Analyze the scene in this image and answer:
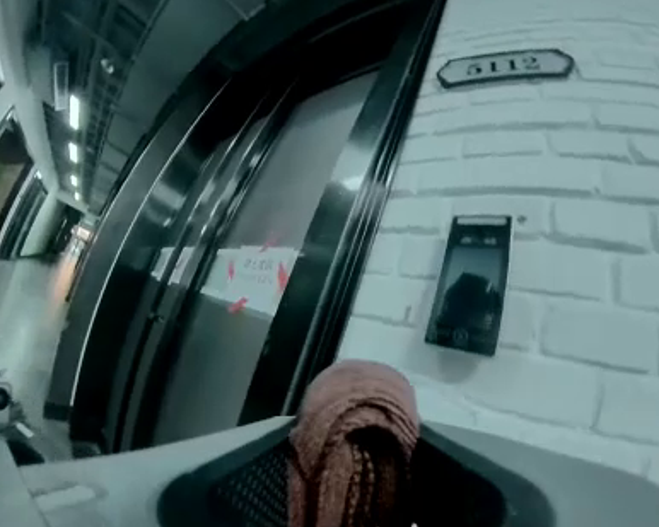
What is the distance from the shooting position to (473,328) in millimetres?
220

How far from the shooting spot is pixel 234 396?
2.111 feet

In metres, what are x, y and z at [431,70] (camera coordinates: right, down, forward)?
(0.216, -0.443, 0.491)

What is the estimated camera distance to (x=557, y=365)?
0.586 feet

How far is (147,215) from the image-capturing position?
5.688 feet

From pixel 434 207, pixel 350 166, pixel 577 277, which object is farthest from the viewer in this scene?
pixel 350 166

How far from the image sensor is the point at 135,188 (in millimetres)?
1777

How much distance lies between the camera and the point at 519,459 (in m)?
0.05

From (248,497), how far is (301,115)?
1452mm

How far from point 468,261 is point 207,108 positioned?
2.54 metres

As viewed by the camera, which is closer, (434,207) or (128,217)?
(434,207)

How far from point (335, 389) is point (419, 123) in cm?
49.3

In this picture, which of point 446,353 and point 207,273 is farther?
point 207,273

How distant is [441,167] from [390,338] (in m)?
0.27

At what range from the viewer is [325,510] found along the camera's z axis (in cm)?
6.8

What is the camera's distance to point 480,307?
225 mm

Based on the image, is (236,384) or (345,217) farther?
(236,384)

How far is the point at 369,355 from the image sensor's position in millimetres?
301

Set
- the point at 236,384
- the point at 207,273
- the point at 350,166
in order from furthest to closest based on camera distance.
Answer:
the point at 207,273, the point at 236,384, the point at 350,166

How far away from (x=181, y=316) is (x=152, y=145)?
5.655 feet

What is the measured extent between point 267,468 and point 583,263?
32.5cm

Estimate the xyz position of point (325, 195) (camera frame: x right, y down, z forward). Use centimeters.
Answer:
(-0.8, -11.2, 42.0)

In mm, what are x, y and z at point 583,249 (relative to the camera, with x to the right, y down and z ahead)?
(271, -22, 205)
